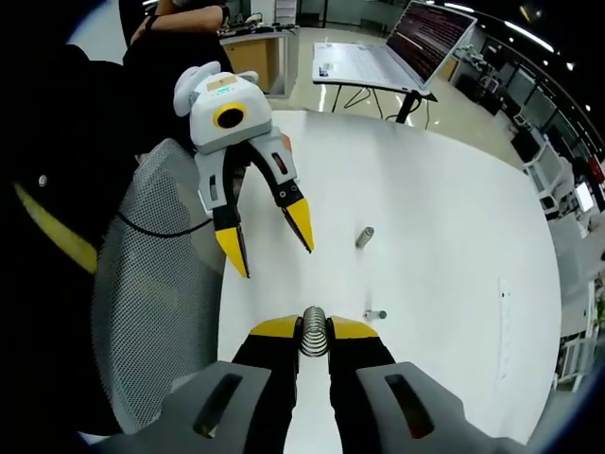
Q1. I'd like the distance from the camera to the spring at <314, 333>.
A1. Approx. 106 millimeters.

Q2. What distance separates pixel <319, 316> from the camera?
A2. Approx. 123 millimeters.

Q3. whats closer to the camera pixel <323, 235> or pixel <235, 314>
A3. Pixel <235, 314>.

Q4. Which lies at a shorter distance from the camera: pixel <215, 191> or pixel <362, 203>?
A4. Pixel <215, 191>.

